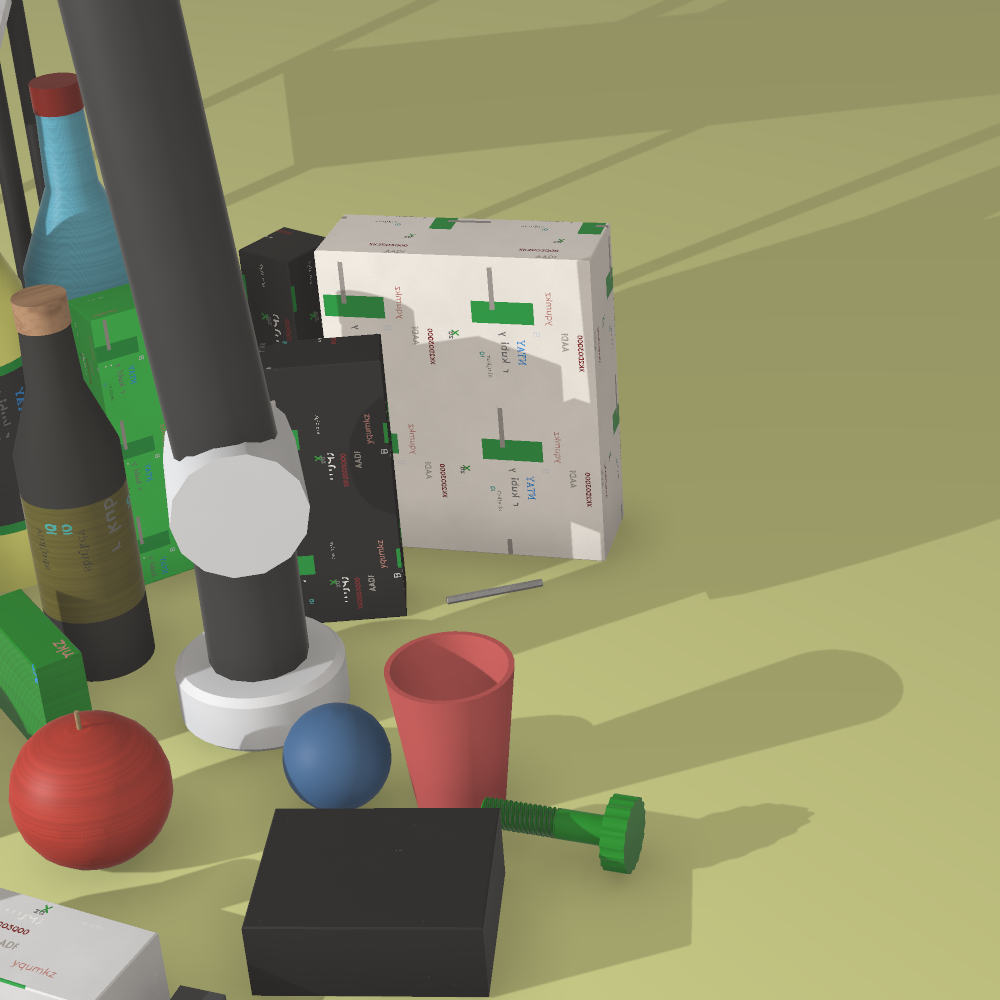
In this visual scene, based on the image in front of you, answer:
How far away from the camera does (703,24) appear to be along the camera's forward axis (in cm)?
229.5

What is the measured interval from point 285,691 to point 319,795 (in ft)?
0.280

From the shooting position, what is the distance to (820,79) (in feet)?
6.958

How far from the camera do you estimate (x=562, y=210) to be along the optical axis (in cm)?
187.5

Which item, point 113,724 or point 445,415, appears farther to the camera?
point 445,415

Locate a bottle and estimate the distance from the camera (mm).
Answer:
(76, 497), 1230 mm

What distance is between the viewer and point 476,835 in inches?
42.14

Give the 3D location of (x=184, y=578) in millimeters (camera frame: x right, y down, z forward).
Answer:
(-197, 49, 1384)

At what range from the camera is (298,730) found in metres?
1.143

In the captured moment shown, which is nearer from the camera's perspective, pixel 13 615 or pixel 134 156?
pixel 134 156

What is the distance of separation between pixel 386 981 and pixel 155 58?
0.445m

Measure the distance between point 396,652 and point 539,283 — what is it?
0.857 feet

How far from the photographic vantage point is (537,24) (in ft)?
7.656

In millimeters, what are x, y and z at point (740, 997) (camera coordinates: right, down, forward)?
(110, 228, 1020)

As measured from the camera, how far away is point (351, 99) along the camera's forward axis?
2.163 meters

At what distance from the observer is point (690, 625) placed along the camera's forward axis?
1297 mm

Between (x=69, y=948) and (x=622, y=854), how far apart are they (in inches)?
10.52

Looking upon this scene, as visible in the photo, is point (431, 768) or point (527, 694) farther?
point (527, 694)
